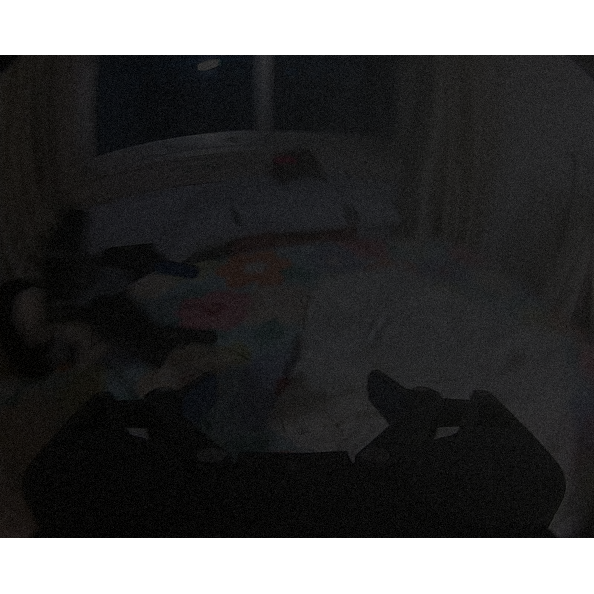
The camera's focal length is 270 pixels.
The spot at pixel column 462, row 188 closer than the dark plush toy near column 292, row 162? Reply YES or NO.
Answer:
NO
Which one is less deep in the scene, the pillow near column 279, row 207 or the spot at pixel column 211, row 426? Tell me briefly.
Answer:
the spot at pixel column 211, row 426
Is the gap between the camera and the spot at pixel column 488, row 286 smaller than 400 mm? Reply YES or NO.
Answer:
NO
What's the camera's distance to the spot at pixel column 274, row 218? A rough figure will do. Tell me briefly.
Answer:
Its depth is about 713 mm.
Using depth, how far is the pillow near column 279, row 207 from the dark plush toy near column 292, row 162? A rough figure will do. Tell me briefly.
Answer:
Approximately 187 mm.
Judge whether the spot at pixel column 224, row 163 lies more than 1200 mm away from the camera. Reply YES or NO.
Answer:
NO
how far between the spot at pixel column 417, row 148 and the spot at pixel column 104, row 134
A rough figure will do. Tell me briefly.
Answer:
Around 1237 mm, point to point.
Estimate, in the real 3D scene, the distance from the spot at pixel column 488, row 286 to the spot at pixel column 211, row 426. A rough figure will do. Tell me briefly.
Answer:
approx 713 mm
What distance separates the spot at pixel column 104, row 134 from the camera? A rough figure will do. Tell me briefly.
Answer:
Roughly 712 mm.
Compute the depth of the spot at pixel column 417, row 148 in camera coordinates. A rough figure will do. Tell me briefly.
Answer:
Estimated at 888 mm.
